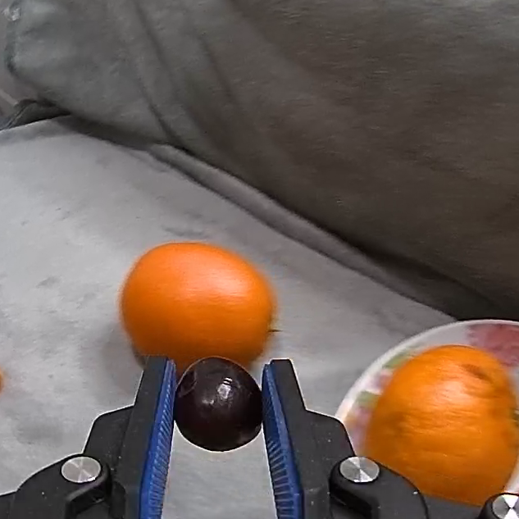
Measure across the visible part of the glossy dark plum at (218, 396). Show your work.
Physical size ≈ 2.3 cm
Edges: (218, 357), (218, 452)
Size in the image = 452 - 357 = 95 px
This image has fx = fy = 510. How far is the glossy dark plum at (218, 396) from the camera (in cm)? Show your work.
Depth = focal length × physical size / size in the image = 510 × 2.3 / 95 = 12.3 cm
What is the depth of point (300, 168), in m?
0.298
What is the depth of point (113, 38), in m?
0.371
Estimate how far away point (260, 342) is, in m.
0.225
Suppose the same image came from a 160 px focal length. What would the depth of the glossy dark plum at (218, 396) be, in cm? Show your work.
Depth = focal length × physical size / size in the image = 160 × 2.3 / 95 = 3.9 cm
